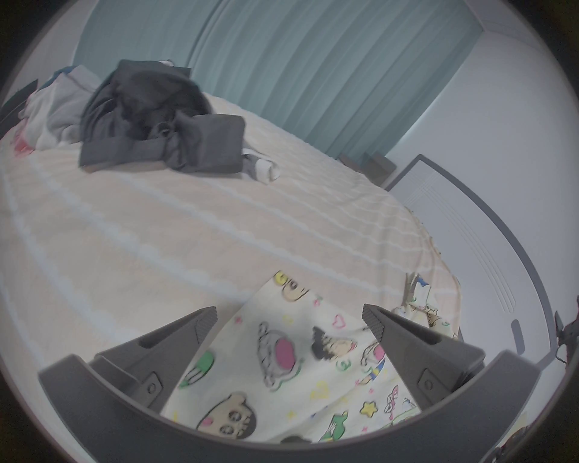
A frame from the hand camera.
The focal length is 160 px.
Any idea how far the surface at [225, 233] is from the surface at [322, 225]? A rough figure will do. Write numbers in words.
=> Eight inches.
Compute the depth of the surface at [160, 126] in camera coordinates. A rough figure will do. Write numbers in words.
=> Seven inches.
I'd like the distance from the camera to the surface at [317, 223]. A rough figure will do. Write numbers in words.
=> Thirteen inches.
